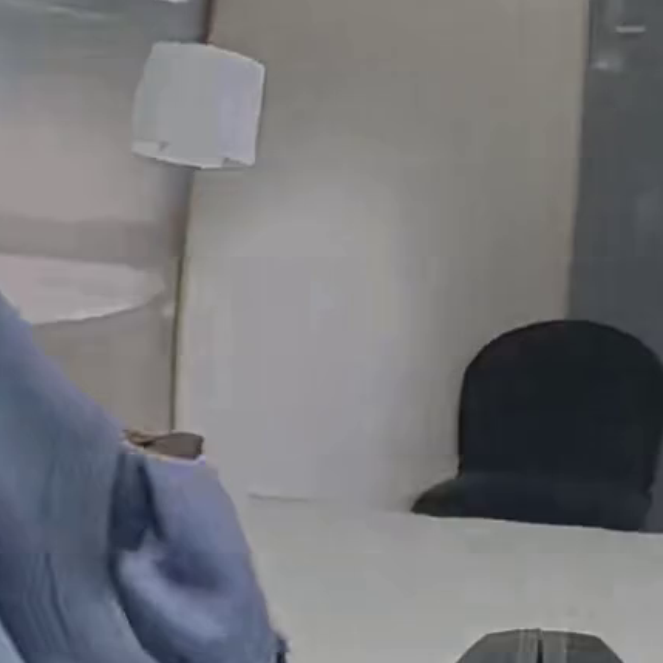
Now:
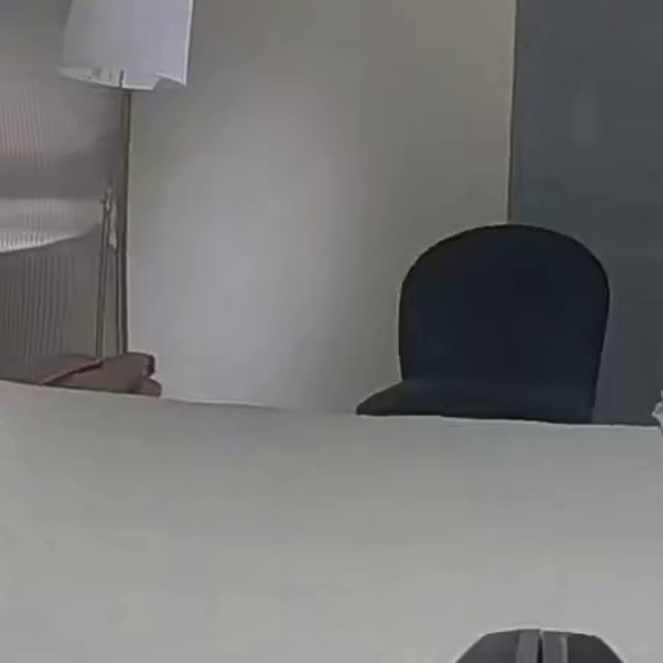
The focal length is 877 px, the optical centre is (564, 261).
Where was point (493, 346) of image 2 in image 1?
[550, 442]
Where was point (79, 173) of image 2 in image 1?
[140, 245]
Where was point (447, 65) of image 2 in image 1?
[511, 152]
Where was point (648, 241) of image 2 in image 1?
out of view
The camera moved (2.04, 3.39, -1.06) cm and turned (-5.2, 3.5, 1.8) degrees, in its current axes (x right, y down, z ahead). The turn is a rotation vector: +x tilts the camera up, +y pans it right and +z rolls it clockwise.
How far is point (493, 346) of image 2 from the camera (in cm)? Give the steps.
Match in image 1: (550, 442)
Lens distortion: small
Corrected for the turn = (550, 442) rotated by (5.2, -3.5, -1.8) degrees = (501, 362)
Parallax in y = 362 - 346 = 16 px
Pixels from centre = 362 - 261 = 101 px
Depth = (focal length · move down - pixels from centre · move ahead) / parallax = (877 · 3.39 - 101 · (-1.06)) / 16 = (2973.03 - (-107.06)) / 16 = 3080.09 / 16 = 192.5 cm
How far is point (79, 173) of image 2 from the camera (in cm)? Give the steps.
Match in image 1: (140, 245)
Lens distortion: too large to triangulate
Estimated depth ≈ 252.6 cm
